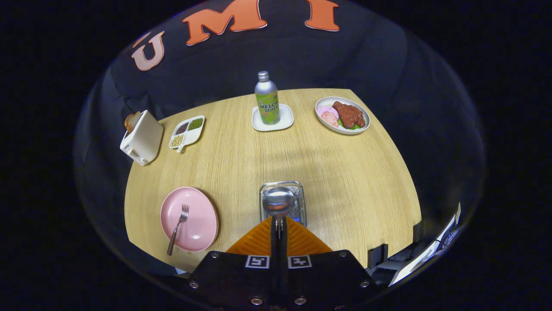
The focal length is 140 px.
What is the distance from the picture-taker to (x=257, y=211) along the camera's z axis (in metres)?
0.311

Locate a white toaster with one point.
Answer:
[141,137]

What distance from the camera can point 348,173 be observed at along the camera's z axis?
33.8cm

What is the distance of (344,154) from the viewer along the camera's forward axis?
14.49 inches

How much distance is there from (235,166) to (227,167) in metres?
0.025

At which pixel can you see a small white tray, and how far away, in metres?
[285,123], 0.447 metres

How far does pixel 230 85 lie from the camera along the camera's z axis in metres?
0.573

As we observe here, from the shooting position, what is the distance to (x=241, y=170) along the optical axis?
37.2 centimetres

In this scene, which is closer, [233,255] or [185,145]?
[233,255]

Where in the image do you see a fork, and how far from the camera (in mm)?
[178, 226], 279 mm

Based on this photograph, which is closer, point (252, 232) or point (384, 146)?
point (252, 232)

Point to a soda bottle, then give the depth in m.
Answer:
[267,98], 0.346 m

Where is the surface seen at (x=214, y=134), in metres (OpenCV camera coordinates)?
(-0.233, -0.109, 0.458)

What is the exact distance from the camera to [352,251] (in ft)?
0.754

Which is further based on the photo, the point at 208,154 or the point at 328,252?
the point at 208,154

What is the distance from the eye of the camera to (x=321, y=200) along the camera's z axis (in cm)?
31.1

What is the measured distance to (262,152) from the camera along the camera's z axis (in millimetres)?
398

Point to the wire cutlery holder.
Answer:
(298, 203)

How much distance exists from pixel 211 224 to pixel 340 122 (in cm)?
51.5

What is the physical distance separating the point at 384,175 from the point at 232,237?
441mm

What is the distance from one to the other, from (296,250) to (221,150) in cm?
40.3

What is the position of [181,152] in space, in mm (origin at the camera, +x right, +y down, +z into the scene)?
(-361, -36, 430)

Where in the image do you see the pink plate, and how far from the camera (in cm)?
(199, 222), 29.0 cm
